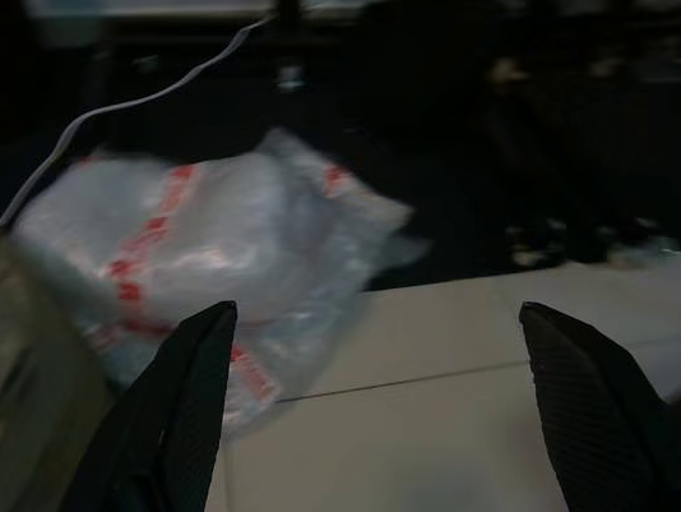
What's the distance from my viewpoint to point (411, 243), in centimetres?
102.7 centimetres.
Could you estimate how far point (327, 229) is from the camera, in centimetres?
83.8 centimetres.
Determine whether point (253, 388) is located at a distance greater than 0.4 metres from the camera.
Yes.
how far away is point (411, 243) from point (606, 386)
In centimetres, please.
94.7 centimetres.
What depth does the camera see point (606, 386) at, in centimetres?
8.6 centimetres.
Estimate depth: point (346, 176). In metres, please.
1.072 metres.
